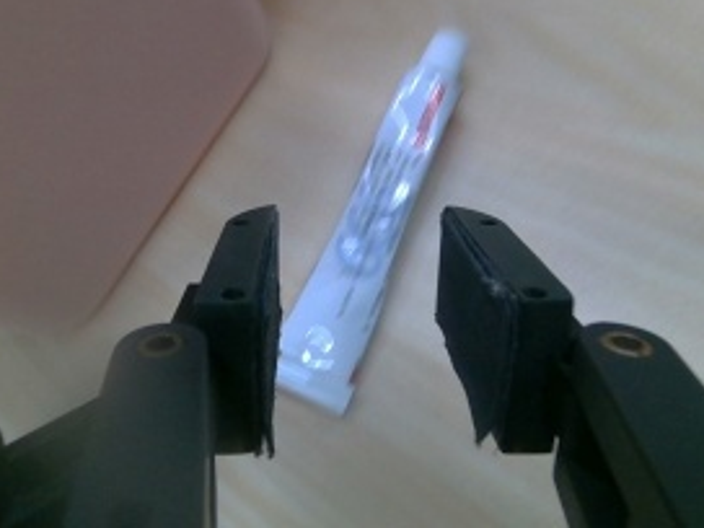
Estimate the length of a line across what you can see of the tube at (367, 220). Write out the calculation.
Physical size ≈ 13.7 cm
Endpoints: (305, 397), (433, 34)
Size in the image = √((433 − 305)² + (397 − 34)²) = 385 px
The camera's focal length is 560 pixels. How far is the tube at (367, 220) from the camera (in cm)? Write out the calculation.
Depth = focal length × physical size ÷ size in the image = 560 × 13.7 ÷ 385 = 19.9 cm
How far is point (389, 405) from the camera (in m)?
0.17
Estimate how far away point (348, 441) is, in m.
0.17
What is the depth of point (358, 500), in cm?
16.7
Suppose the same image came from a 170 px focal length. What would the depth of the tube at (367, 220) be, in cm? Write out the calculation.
Depth = focal length × physical size ÷ size in the image = 170 × 13.7 ÷ 385 = 6.0 cm
